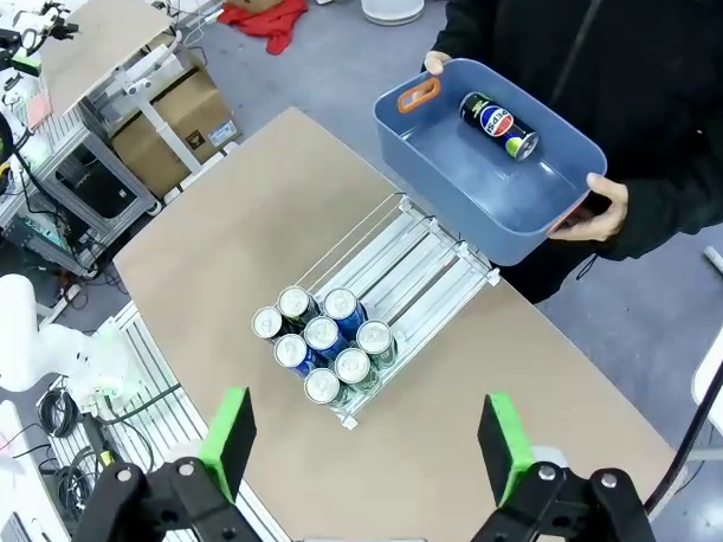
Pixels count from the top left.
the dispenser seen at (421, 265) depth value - 79 cm
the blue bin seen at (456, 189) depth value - 47 cm
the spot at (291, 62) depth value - 236 cm
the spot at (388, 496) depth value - 64 cm
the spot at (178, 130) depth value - 188 cm
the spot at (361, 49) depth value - 229 cm
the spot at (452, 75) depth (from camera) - 58 cm
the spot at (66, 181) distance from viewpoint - 196 cm
